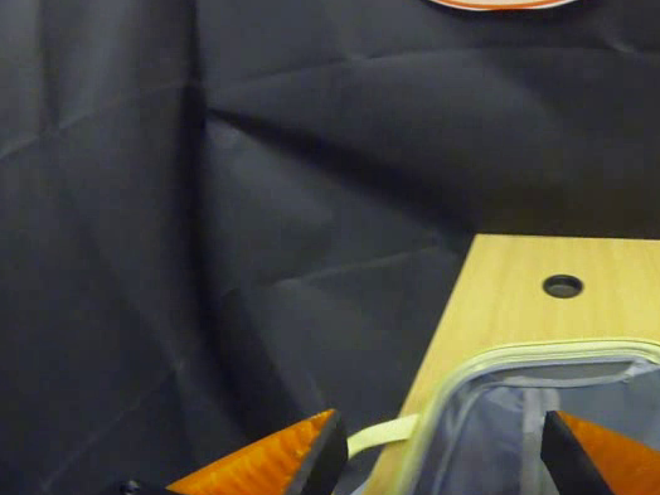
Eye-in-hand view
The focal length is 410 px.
Which one is closer up, the surface at [408, 140] or the surface at [312, 350]? Use a full sentence.
Comparing the surface at [408, 140] and the surface at [312, 350], the smaller distance from the camera belongs to the surface at [408, 140].

does the surface at [260, 250] exceed 60 in in distance from the camera
Answer yes or no.
No.

Quick one: depth of the surface at [263, 30]? Use a full sentence.
The range from the camera to the surface at [263, 30] is 21.8 in.

is the camera less than 40 in away from the surface at [438, 160]
Answer yes or no.
Yes.

At what distance from the camera does the surface at [276, 480] appear? Use a full sentence.
In camera coordinates, the surface at [276, 480] has a depth of 3.8 in.

